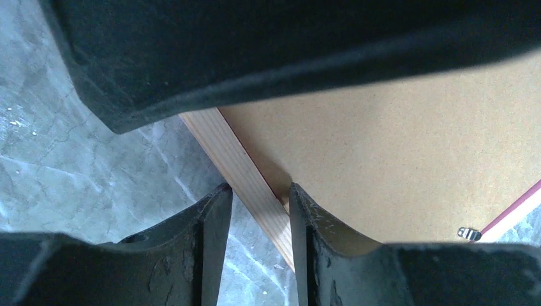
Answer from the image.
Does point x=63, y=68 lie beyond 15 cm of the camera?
no
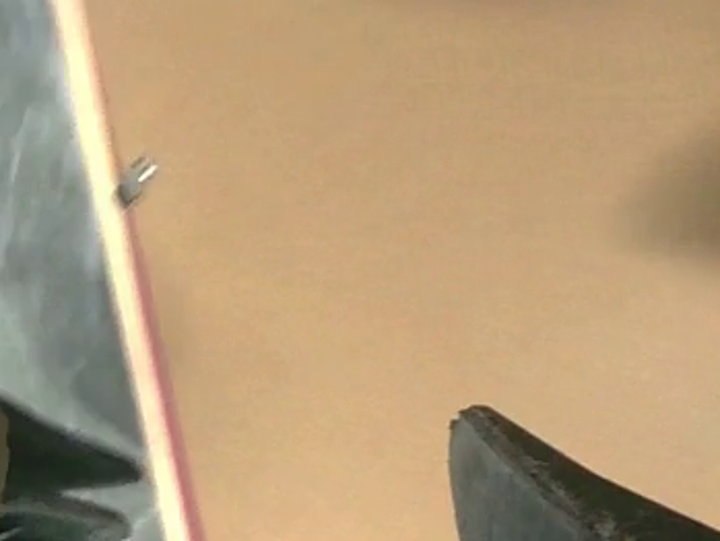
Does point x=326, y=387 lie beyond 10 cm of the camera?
yes
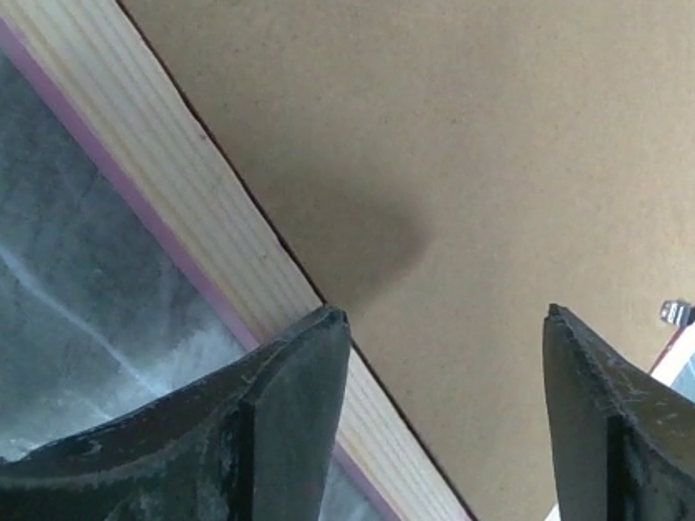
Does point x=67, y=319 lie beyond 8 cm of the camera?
yes
